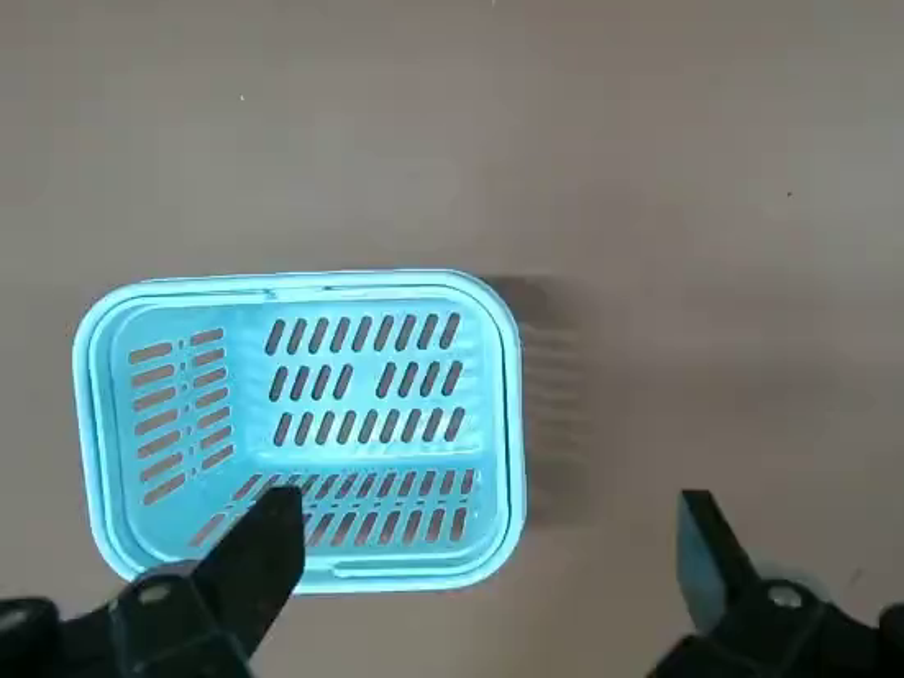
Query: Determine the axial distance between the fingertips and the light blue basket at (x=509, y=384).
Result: 11.5 inches
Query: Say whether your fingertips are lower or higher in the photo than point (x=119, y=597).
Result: higher
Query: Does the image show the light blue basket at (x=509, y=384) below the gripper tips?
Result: no
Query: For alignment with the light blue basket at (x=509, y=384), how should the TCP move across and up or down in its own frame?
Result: 0.4 inches left and 2.0 inches down
